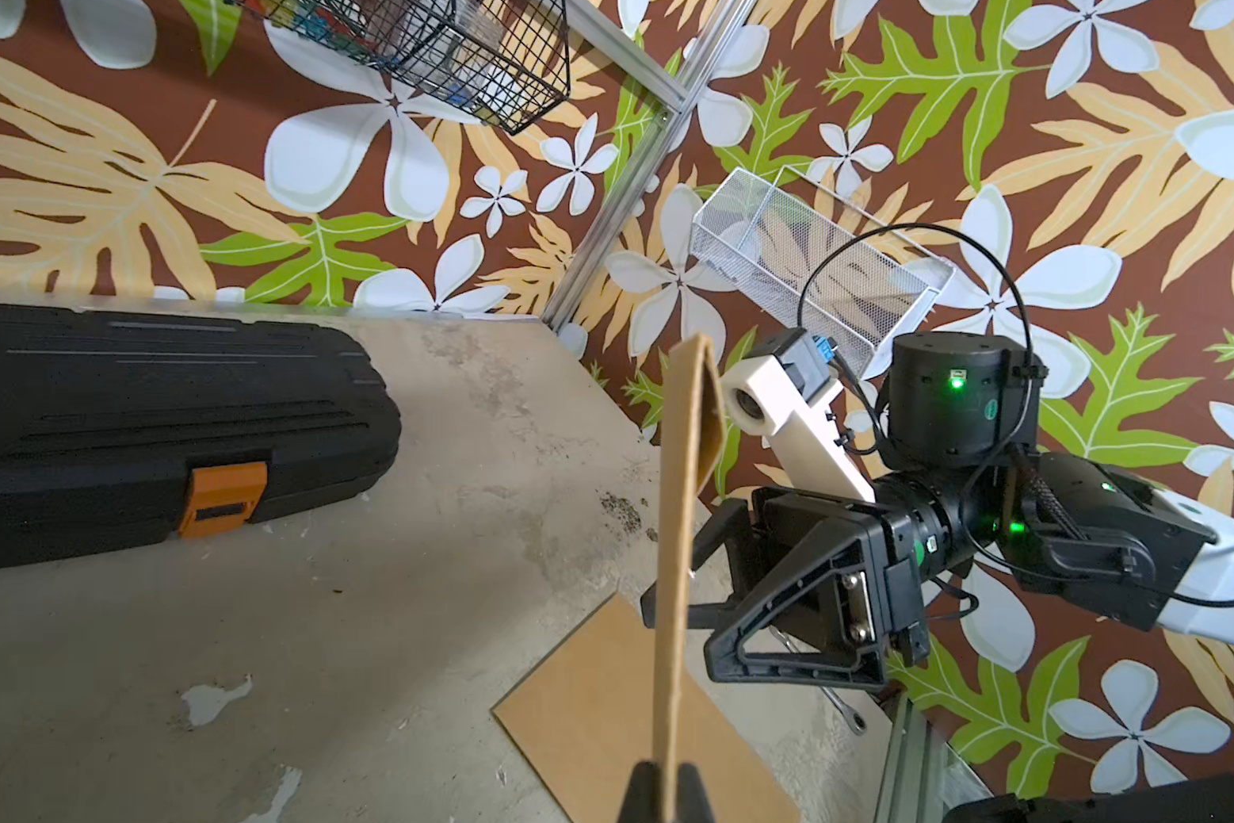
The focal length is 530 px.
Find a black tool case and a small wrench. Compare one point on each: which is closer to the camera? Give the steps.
Black tool case: at (77, 412), depth ≈ 28.0 cm
Small wrench: at (848, 713), depth ≈ 58.1 cm
Depths: 28.0 < 58.1
Closer to the camera: black tool case
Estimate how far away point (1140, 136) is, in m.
0.528
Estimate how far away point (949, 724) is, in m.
0.646
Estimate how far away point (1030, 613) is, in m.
0.596
